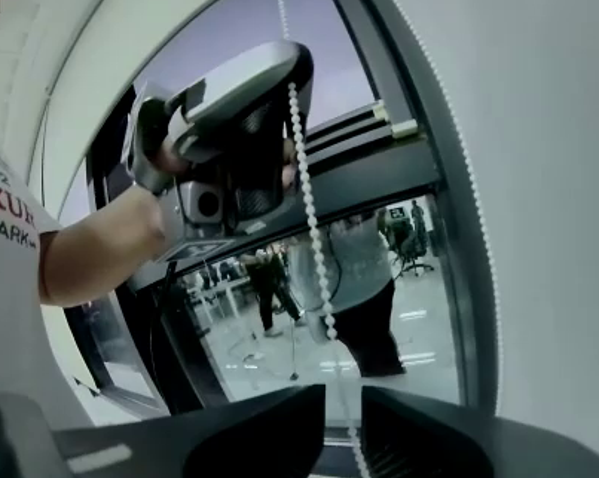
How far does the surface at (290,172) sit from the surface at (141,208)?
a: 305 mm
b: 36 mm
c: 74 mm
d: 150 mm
d
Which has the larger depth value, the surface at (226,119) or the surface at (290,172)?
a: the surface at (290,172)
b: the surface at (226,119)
a
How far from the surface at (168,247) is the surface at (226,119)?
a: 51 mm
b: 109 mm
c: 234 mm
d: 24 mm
b
